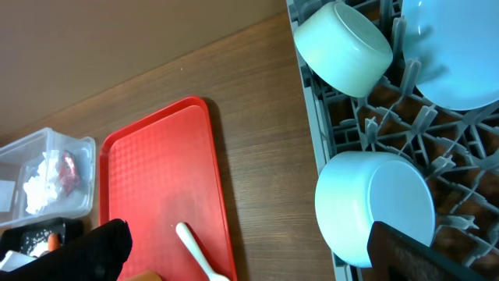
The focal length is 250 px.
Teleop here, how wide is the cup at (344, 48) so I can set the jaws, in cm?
approx. 10.1 centimeters

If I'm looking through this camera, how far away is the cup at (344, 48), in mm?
approx. 254 millimeters

